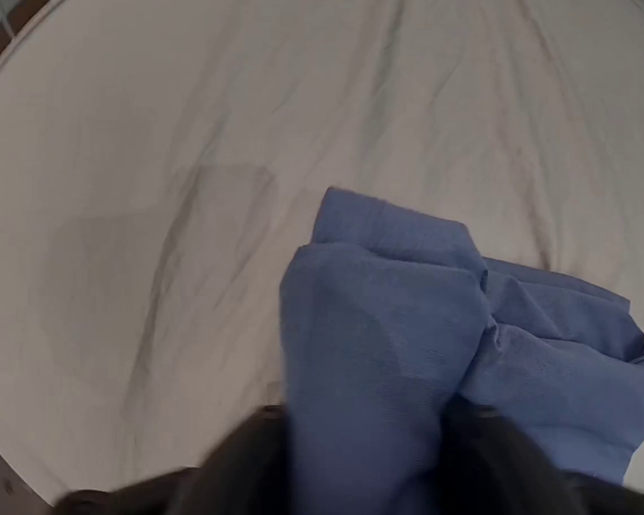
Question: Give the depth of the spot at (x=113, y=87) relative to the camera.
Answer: That's 0.14 m.

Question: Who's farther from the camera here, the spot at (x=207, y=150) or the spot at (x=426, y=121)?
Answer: Probably the spot at (x=426, y=121).

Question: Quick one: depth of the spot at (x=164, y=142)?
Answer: That's 0.14 m.

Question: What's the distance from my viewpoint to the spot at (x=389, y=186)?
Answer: About 0.14 m from the camera.

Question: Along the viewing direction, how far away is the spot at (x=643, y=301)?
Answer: Around 0.16 m.

